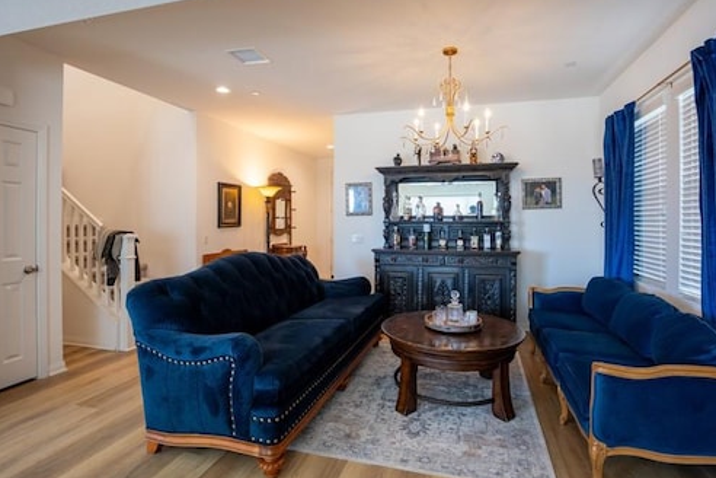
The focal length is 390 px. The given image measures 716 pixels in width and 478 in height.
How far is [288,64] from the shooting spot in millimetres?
3595

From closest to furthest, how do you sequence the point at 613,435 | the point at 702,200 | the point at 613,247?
the point at 613,435 < the point at 702,200 < the point at 613,247

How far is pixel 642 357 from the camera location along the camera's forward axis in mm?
2465

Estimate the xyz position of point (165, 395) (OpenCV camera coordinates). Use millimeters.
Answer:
(-1089, 882, 2318)

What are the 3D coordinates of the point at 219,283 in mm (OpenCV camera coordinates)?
(-1019, 321, 2959)

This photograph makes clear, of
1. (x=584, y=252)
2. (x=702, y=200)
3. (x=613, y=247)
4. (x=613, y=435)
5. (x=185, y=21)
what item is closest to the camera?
(x=613, y=435)

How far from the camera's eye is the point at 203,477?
2169mm

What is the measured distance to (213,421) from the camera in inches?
88.4

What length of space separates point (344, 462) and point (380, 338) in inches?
87.1

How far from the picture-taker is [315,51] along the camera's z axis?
10.8ft

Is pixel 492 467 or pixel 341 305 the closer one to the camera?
pixel 492 467

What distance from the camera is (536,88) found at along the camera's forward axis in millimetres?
4178

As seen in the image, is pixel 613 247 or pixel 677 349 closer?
pixel 677 349

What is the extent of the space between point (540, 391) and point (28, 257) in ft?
14.3

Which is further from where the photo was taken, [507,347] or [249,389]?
[507,347]

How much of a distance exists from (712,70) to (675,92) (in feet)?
2.54

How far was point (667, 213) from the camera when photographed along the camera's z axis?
2.97 metres

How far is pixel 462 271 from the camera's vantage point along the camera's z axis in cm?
460

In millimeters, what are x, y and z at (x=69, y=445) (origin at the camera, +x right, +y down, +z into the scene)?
(-1728, 1229, 2486)

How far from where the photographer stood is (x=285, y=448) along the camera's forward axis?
223 cm

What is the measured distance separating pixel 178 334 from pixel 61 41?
268 cm

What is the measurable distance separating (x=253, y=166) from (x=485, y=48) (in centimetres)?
438

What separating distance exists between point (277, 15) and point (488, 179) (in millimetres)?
3109
